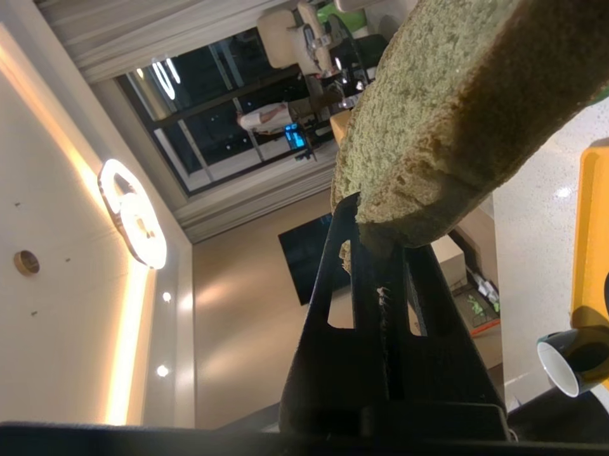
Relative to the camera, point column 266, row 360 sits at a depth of 359.9 cm.
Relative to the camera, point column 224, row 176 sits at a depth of 528.9 cm.
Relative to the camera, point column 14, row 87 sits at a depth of 360.1 cm.
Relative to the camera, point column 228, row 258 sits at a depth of 492.8 cm.
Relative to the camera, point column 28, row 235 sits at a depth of 295.1 cm.
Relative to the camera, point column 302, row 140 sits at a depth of 486.2 cm.
